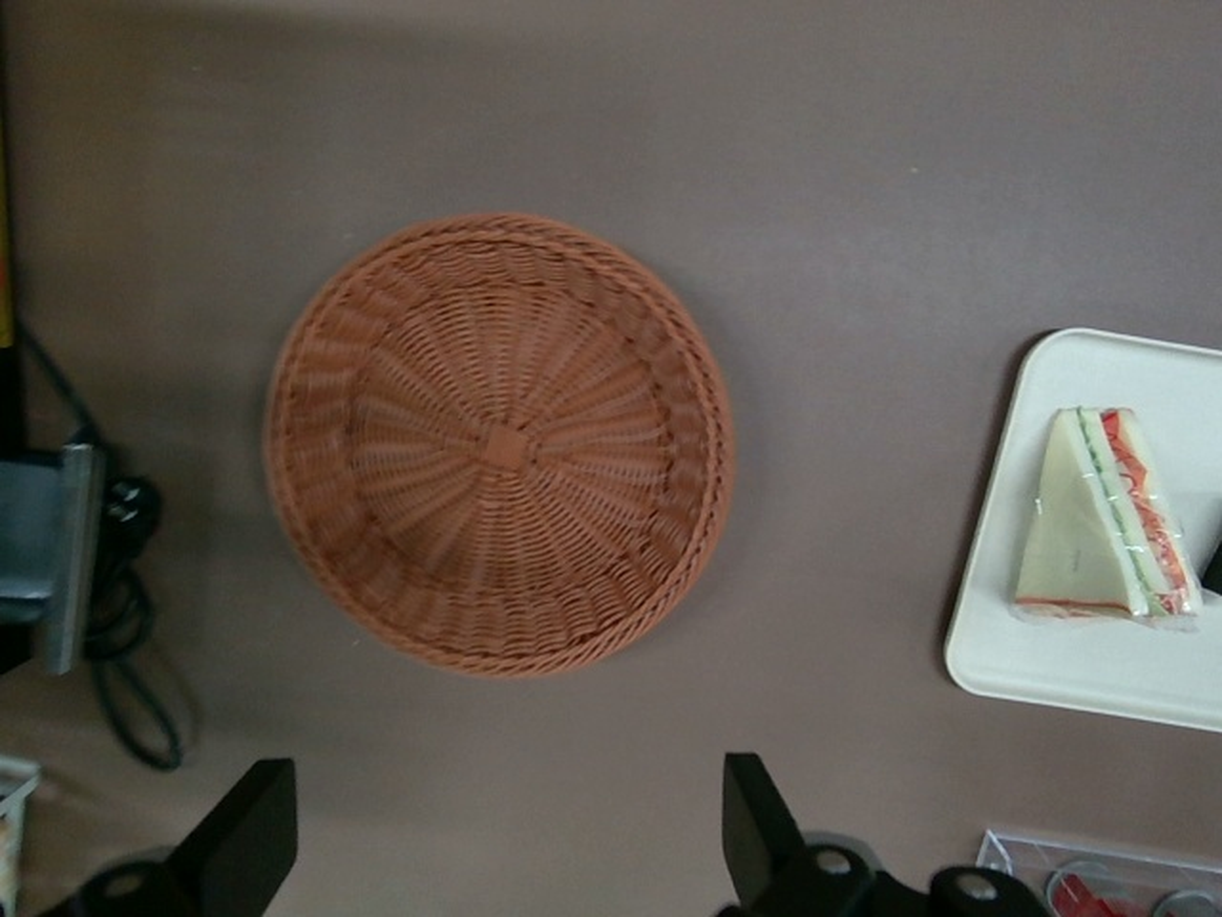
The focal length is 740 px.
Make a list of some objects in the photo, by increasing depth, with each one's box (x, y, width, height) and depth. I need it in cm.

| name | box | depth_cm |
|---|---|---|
| wrapped sandwich | [1016, 407, 185, 212] | 45.9 |
| white rectangular tray | [945, 329, 277, 403] | 49.6 |
| brown wicker basket | [265, 214, 468, 462] | 50.0 |
| clear plastic container | [978, 829, 244, 88] | 57.0 |

